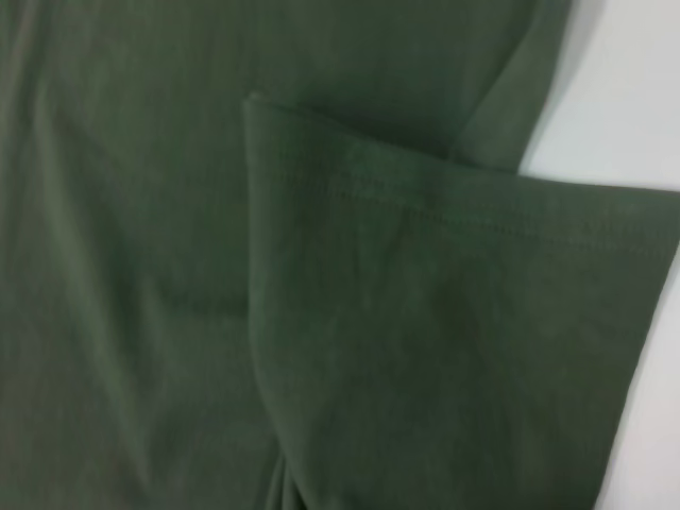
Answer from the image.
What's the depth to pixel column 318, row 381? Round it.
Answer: about 21 cm
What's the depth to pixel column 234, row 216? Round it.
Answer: about 25 cm
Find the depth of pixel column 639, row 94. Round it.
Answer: about 21 cm
